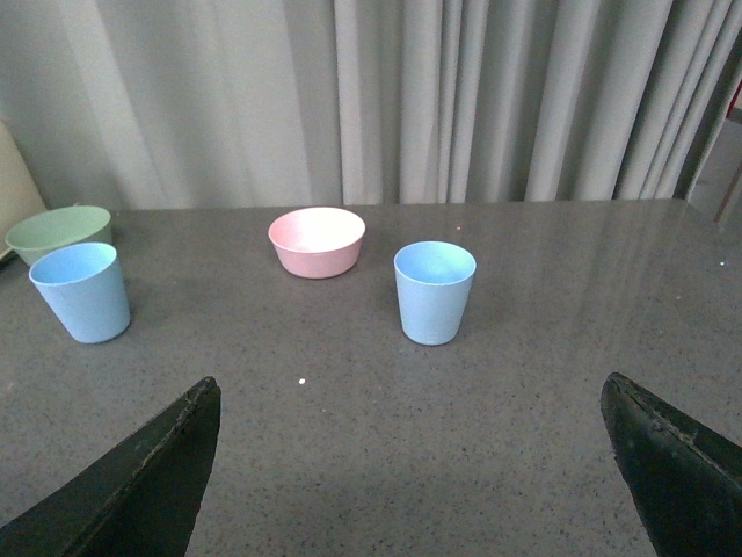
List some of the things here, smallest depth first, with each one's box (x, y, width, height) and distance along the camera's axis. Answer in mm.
light blue cup: [29, 243, 101, 100]; 422 mm
light blue cup: [394, 241, 83, 105]; 479 mm
green bowl: [6, 205, 106, 61]; 614 mm
pink bowl: [268, 207, 97, 71]; 630 mm

